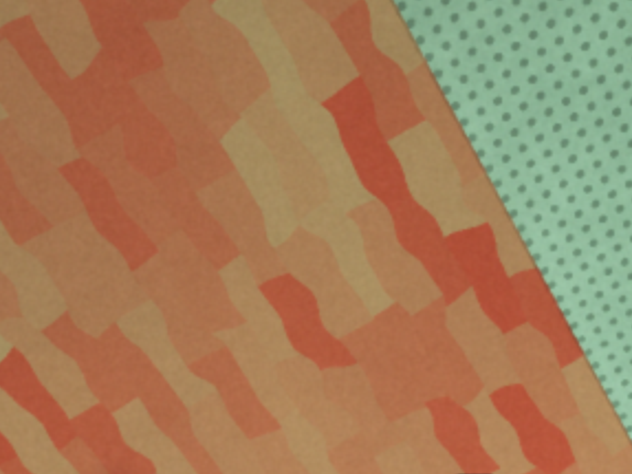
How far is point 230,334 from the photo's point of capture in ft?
0.920

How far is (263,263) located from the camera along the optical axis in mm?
275

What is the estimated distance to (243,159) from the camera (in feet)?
0.863

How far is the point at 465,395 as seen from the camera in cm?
30.9

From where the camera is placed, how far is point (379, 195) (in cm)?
27.8

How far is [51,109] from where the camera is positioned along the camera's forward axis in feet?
0.796
